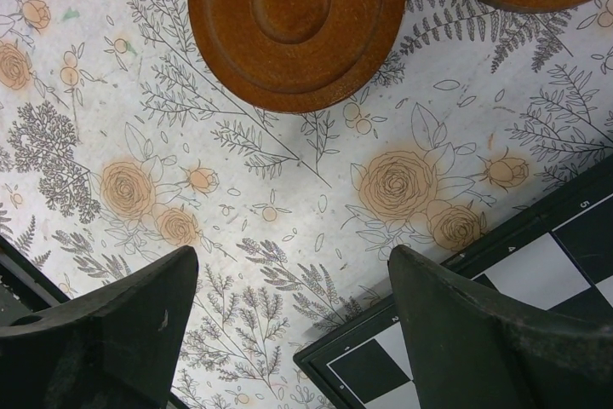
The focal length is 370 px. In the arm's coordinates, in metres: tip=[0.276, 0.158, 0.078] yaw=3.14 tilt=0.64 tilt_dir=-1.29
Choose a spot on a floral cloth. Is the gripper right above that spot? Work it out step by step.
Floral cloth: at (144, 127)
Going straight down, the gripper lands at: (319, 207)
Error right in the image ≈ -0.109 m
Error up in the image ≈ 0.047 m
Image right, in the arm's axes = (cos(yaw), sin(yaw)) = (cos(3.14), sin(3.14)) = (-1.000, 0.002)
Image up, in the arm's axes = (-sin(yaw), cos(yaw)) = (-0.002, -1.000)
Move = error right · image right + error up · image up = -0.109 · (-1.000, 0.002) + 0.047 · (-0.002, -1.000) = (0.109, -0.047) m
Target = tip + move = (0.276, 0.158) + (0.109, -0.047) = (0.385, 0.111) m
Distance to move = √(0.109² + (-0.047)²) = 0.119 m
Lined up (within 0.02 m)? 0.119 ≥ 0.02, so no
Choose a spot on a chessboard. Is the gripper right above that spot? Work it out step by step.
Chessboard: at (577, 256)
Going straight down, the gripper lands at: (319, 207)
Error right in the image ≈ 0.130 m
Error up in the image ≈ -0.014 m
Image right, in the arm's axes = (cos(yaw), sin(yaw)) = (cos(3.14), sin(3.14)) = (-1.000, 0.002)
Image up, in the arm's axes = (-sin(yaw), cos(yaw)) = (-0.002, -1.000)
Move = error right · image right + error up · image up = 0.130 · (-1.000, 0.002) + (-0.014) · (-0.002, -1.000) = (-0.130, 0.014) m
Target = tip + move = (0.276, 0.158) + (-0.130, 0.014) = (0.146, 0.172) m
Distance to move = √((-0.130)² + 0.014²) = 0.131 m
Lined up (within 0.02 m)? 0.131 ≥ 0.02, so no
